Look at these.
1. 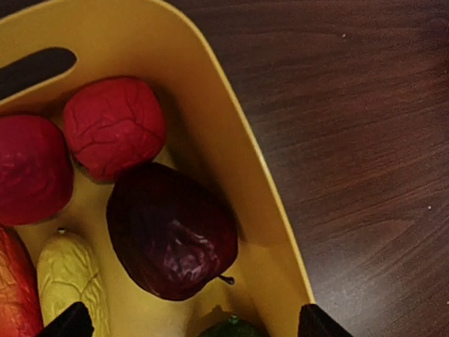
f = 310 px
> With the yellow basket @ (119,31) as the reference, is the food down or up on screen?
Down
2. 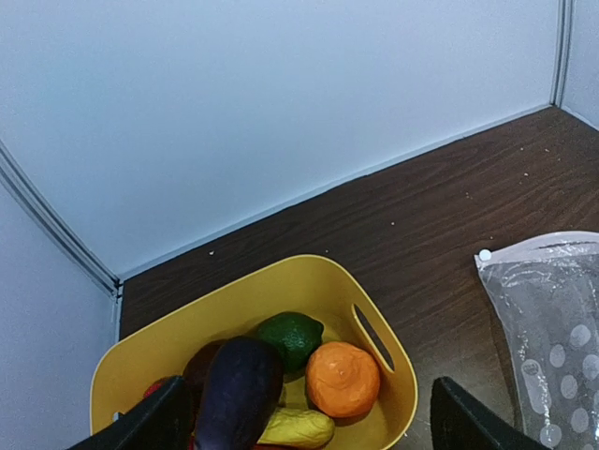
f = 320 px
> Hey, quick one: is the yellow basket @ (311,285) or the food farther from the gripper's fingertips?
The yellow basket
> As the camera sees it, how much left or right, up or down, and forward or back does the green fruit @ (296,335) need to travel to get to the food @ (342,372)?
Right: 0.045m, down: 0.026m, back: 0.041m
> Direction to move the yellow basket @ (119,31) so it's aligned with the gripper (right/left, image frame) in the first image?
Right
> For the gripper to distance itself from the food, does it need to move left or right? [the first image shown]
Right
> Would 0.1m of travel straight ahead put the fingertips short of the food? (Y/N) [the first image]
N
